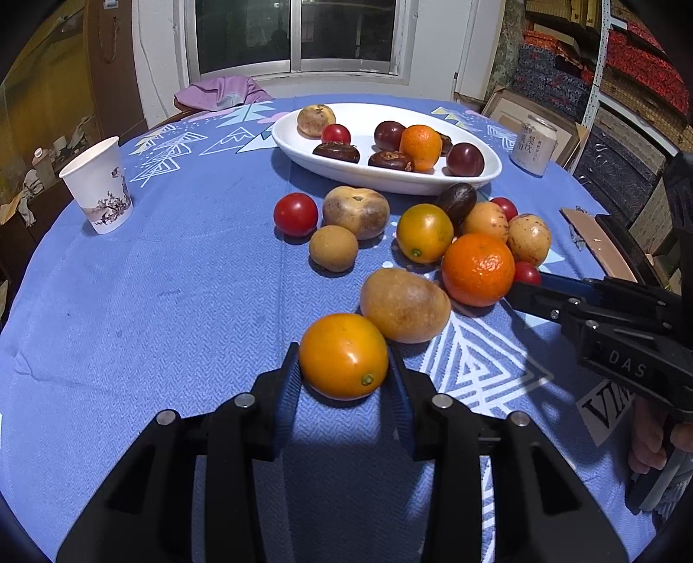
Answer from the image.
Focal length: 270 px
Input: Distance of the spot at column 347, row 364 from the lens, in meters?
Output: roughly 0.095 meters
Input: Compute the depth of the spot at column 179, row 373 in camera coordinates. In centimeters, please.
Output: roughly 11.5 centimeters
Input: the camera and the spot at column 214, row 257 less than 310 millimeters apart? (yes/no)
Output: yes
